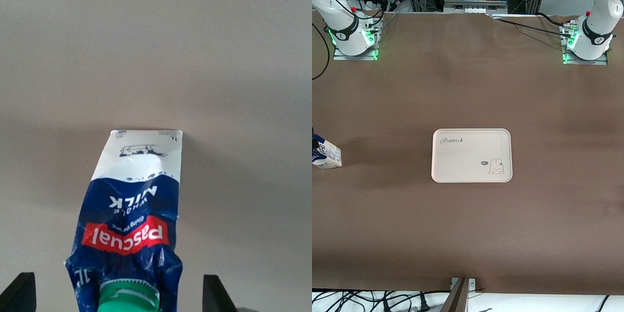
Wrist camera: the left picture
Query: which way in the cam pic up or down so the jaws face the milk at (x=132, y=220)
Result: Per the wrist feed, pointing the jaws at the milk at (x=132, y=220) needs a move up.
Query: Distance from the jaw tips to the milk at (x=132, y=220) along the approach axis?
Result: Along the gripper's pointing direction, the milk at (x=132, y=220) lies ahead of the fingertips by 0.8 centimetres.
Query: My fingers vs the milk at (x=132, y=220): how far apart, left to right?
Result: Taken left-right from the claw, the milk at (x=132, y=220) is located 0.6 centimetres to the right.
